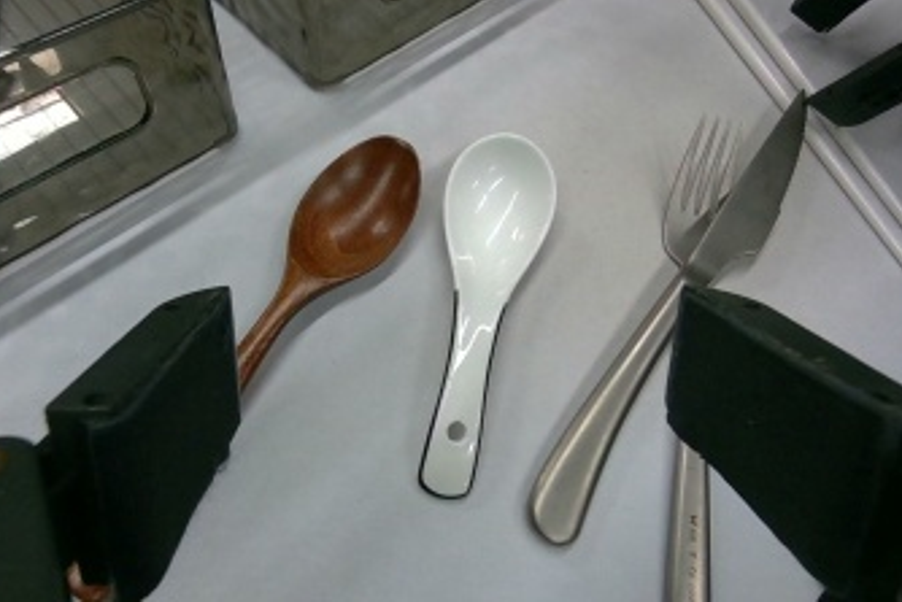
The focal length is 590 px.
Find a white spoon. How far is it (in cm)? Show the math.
Position in the image: (500, 179)
Opposite edges: (463, 496), (508, 137)
Size in pixels = √((508 − 463)² + (496 − 137)²) = 362 px
Physical size ≈ 13.3 cm
Distance = focal length × physical size ÷ size in pixels = 590 × 13.3 ÷ 362 = 21.7 cm
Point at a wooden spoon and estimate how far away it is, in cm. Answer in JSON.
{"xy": [355, 214], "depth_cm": 21.7}
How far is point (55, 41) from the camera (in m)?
0.165
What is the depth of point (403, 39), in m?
0.275
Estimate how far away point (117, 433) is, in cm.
6.4
